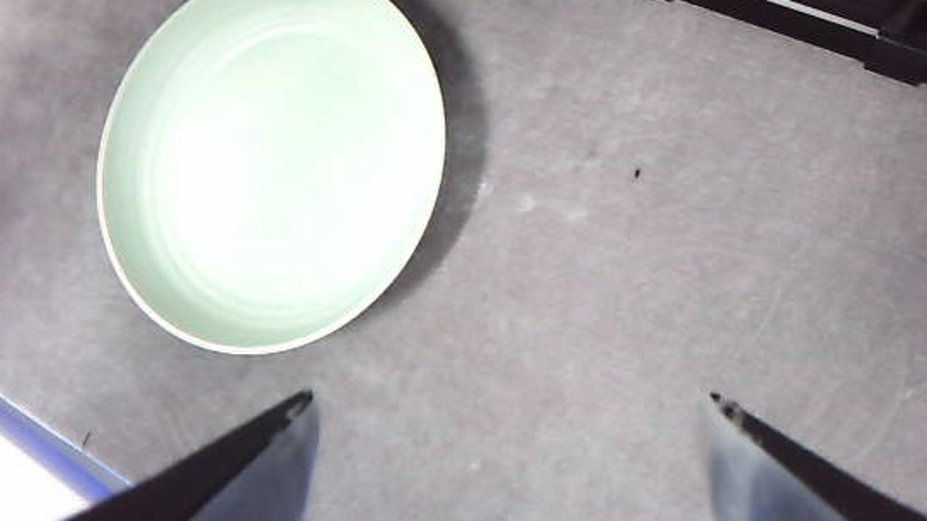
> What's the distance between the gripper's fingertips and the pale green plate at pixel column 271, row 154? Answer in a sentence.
The fingertips are 32.1 cm from the pale green plate.
